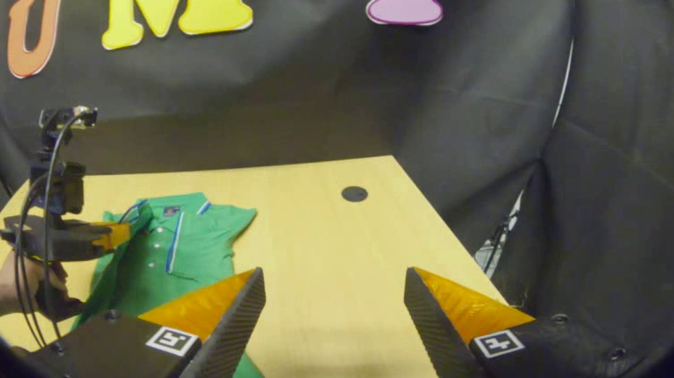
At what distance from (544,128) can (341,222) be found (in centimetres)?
53.0

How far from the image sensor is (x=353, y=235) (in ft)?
1.56

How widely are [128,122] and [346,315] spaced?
1.959 feet

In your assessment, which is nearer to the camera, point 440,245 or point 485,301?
point 485,301

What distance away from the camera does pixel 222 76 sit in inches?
18.75

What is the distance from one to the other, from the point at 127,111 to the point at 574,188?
3.252ft

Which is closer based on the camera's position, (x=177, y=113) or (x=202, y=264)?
(x=202, y=264)

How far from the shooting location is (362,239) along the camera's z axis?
0.47 meters

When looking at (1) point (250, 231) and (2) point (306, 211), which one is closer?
(1) point (250, 231)

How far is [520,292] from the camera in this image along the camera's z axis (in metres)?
0.67

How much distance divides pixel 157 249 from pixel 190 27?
45.4 centimetres

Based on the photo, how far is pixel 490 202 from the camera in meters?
0.70

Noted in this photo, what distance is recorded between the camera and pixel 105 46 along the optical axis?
376 mm

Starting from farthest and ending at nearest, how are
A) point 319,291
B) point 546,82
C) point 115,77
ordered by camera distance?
point 546,82 > point 115,77 > point 319,291

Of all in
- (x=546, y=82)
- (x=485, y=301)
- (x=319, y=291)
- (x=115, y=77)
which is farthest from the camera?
(x=546, y=82)

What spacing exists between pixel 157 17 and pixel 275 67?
0.906 feet

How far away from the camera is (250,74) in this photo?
48.5 cm

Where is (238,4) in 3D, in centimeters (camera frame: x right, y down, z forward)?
(-18.0, -36.6, 38.9)

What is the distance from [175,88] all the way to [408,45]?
18.63 inches

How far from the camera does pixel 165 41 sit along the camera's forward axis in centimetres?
40.8

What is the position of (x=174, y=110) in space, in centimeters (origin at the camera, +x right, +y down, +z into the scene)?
(-33.5, -17.2, 50.4)

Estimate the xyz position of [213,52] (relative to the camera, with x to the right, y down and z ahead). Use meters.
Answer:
(-0.233, -0.280, 0.442)

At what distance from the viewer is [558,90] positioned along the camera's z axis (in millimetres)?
481
